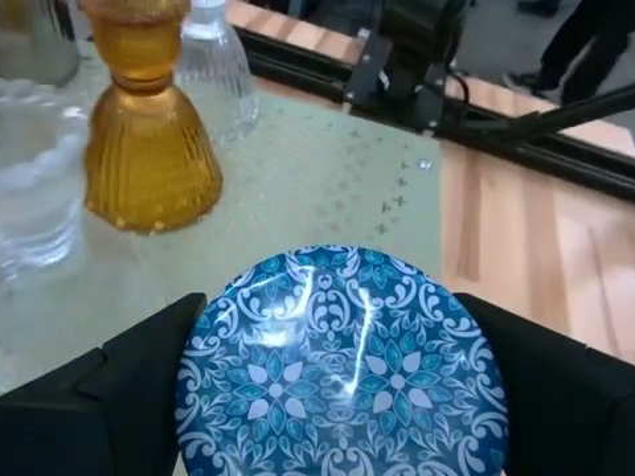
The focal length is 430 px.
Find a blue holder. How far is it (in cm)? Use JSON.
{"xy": [343, 364], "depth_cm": 8.5}
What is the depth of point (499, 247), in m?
0.463
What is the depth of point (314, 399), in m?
0.081
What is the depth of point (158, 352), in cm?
7.6
